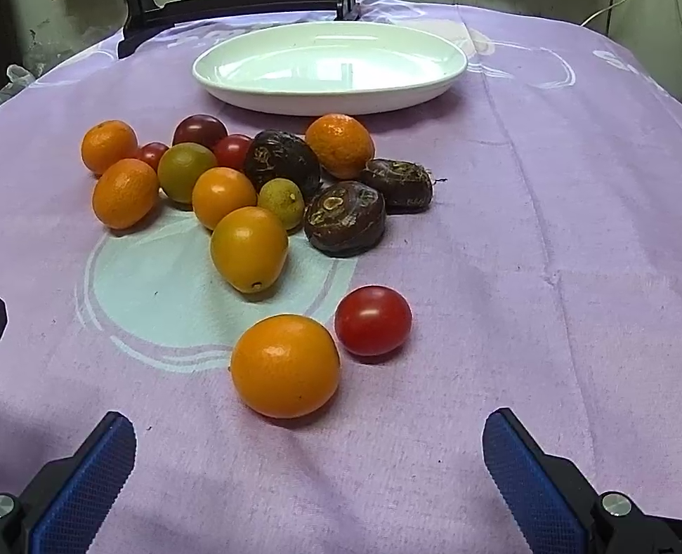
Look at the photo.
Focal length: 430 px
Give a pixel on a green-yellow tomato, and its distance along the optical axis in inches.
<187, 170>, 9.5 inches
Locate the empty white oval plate and estimate the distance from the camera (inches).
<331, 95>, 11.2 inches
